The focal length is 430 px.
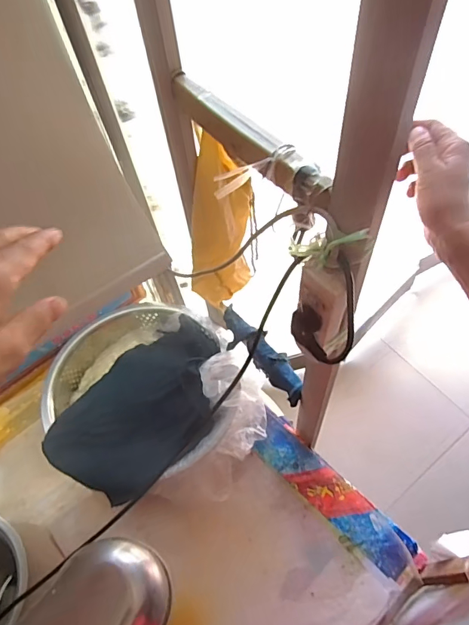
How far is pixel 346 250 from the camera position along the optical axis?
41.8 cm

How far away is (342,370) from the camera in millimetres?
1529

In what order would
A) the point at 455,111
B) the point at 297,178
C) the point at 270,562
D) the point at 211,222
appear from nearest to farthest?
1. the point at 297,178
2. the point at 211,222
3. the point at 270,562
4. the point at 455,111

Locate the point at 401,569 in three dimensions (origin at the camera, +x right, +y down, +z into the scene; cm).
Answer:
(32.2, 49.7, 76.4)

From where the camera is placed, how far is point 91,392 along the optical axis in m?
0.94

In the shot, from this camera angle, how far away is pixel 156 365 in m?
0.97

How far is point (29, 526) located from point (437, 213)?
3.025ft

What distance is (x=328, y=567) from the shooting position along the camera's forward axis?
2.547 ft

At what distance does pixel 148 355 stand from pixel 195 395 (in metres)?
0.16

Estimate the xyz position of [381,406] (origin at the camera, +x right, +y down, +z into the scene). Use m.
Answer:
(0.528, 0.338, 1.478)

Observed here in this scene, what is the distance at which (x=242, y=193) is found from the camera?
0.69 meters

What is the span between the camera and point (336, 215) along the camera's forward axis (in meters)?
0.41

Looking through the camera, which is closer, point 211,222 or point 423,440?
point 211,222

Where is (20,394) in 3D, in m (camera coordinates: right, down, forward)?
(-0.496, 0.193, 1.013)

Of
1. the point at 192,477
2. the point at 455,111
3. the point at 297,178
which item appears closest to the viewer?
the point at 297,178

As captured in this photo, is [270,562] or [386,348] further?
[386,348]

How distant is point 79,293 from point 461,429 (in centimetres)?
134.1

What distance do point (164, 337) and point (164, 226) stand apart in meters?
0.24

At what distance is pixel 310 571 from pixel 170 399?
0.45 metres

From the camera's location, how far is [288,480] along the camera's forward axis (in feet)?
2.88

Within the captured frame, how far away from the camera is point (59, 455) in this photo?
0.84m

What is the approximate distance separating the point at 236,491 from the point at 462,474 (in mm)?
908
